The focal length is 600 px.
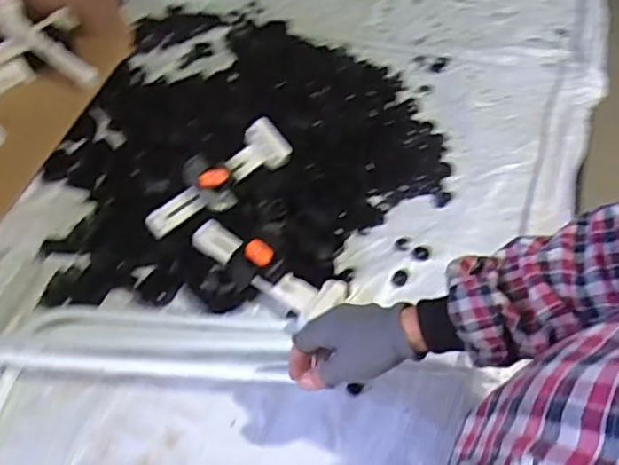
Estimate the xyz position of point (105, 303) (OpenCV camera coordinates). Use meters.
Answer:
(-0.259, 0.091, 0.759)

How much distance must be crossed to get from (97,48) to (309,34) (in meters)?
0.35

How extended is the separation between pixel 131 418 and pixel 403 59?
2.243ft

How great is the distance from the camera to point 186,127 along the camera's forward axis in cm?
87.5

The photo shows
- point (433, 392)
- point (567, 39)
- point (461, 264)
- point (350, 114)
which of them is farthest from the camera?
point (567, 39)

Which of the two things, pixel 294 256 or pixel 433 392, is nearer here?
pixel 433 392

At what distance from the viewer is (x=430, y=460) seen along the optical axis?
0.60m

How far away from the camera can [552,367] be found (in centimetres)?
26.6

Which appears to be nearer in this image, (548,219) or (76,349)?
(76,349)

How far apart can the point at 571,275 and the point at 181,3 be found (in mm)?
939

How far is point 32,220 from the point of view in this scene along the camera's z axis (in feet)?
2.76

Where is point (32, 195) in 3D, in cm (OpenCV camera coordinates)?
(-40.6, -5.4, 87.3)

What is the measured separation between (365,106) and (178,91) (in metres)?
0.30

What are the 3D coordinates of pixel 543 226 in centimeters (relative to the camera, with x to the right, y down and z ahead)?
(30.4, -0.7, 77.5)

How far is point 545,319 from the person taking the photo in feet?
1.42

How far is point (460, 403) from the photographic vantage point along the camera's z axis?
628 mm

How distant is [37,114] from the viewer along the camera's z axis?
933 millimetres

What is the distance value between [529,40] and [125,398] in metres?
0.83

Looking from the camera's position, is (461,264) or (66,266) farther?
(66,266)

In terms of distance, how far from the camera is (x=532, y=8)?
105.8 centimetres

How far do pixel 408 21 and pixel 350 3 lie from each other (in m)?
0.12

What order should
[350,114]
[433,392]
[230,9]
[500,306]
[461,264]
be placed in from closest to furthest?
[500,306] → [461,264] → [433,392] → [350,114] → [230,9]

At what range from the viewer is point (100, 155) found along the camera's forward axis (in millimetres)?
893
